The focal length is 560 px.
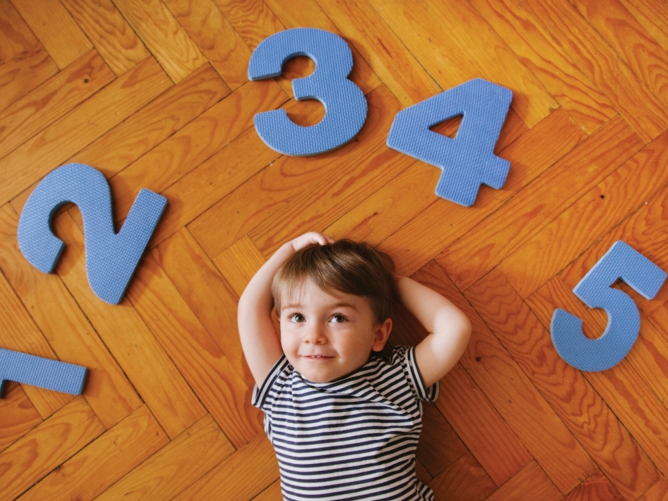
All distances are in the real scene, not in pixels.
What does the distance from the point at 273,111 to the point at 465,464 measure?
2.26 ft

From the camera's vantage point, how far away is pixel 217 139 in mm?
1031

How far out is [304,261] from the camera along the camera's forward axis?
0.85m

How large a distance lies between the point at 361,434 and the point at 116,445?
0.44m

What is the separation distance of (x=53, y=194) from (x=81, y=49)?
294 millimetres

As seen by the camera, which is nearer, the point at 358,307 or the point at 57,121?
the point at 358,307

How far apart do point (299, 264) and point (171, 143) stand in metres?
0.38

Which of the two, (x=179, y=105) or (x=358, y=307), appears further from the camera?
(x=179, y=105)

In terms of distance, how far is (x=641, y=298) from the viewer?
974mm

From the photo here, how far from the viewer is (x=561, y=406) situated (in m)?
0.95

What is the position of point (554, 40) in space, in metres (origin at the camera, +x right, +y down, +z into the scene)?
(0.41, -0.39, 1.06)

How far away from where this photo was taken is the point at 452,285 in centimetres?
97

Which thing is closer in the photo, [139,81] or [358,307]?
[358,307]

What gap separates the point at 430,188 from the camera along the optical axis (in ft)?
3.29

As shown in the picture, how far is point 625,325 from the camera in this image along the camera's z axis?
3.13 ft

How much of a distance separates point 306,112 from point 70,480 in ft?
2.51

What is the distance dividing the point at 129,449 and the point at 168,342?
0.19 metres

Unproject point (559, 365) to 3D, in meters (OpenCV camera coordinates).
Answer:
(0.38, 0.19, 0.96)

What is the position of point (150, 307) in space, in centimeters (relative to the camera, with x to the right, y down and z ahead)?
(-32, 10, 99)

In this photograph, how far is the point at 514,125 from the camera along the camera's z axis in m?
1.03

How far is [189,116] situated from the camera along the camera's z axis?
41.0 inches
